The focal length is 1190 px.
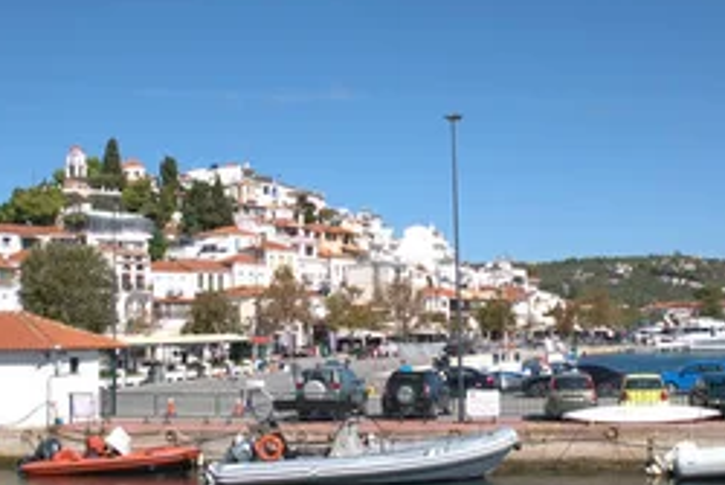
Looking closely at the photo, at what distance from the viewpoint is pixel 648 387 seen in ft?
119

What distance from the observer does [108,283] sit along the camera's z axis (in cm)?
6797

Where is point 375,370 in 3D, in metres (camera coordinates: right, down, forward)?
(0.83, 7.64, 71.27)

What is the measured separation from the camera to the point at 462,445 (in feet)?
98.2

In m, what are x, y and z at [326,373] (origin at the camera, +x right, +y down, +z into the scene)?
(-1.12, 4.18, 38.20)

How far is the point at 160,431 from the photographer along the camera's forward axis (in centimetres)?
3464

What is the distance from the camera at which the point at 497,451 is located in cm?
3012

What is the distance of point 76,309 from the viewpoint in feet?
205

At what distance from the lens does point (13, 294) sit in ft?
248

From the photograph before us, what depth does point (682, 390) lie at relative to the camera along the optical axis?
130ft

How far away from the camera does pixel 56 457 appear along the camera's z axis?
1287 inches

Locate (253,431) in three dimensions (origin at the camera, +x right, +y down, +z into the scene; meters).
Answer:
(-2.98, 5.23, 33.25)

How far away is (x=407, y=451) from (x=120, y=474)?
8311 mm

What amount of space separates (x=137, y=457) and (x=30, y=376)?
5.69m
